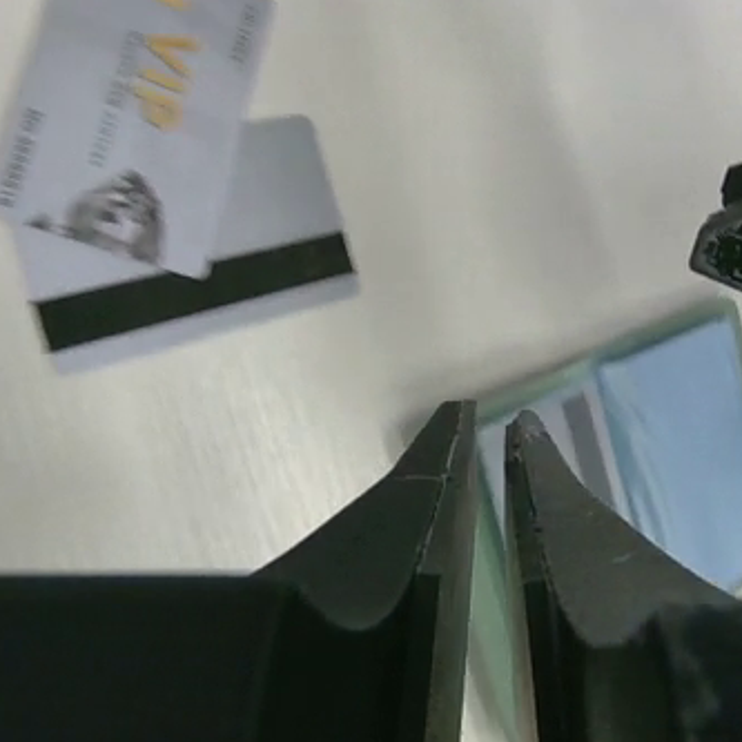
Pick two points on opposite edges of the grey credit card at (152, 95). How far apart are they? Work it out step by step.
Real span ≈ 5.2 cm
Opposite edges: (30, 58), (238, 122)
Span in pixels = √((238 − 30)² + (122 − 58)²) = 218 px
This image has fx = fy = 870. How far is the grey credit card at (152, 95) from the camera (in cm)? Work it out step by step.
Distance = focal length × real span / span in pixels = 870 × 5.2 / 218 = 20.8 cm
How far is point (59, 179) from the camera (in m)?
0.208
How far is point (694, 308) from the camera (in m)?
0.335
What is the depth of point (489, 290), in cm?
27.9
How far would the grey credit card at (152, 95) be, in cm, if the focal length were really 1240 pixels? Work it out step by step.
Distance = focal length × real span / span in pixels = 1240 × 5.2 / 218 = 29.6 cm
